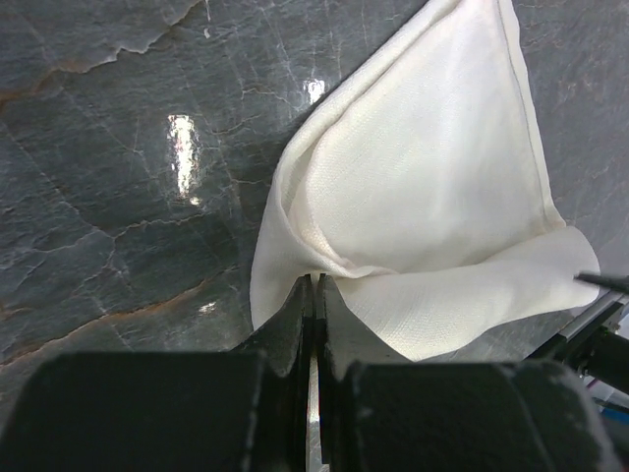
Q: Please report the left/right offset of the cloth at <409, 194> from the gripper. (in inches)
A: 1.8in right
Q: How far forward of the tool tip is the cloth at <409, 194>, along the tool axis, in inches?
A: 2.1in
